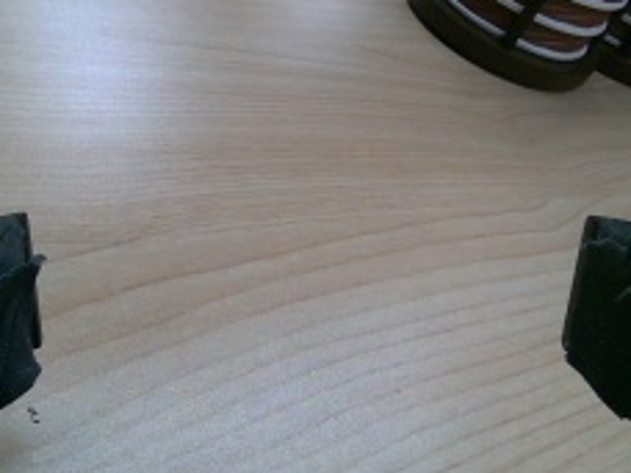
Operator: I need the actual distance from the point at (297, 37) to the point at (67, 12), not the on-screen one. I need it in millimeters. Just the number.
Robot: 95
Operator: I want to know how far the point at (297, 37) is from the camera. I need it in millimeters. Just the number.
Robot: 255
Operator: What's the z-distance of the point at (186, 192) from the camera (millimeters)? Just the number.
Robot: 169
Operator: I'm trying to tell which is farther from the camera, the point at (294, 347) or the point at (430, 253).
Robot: point at (430, 253)
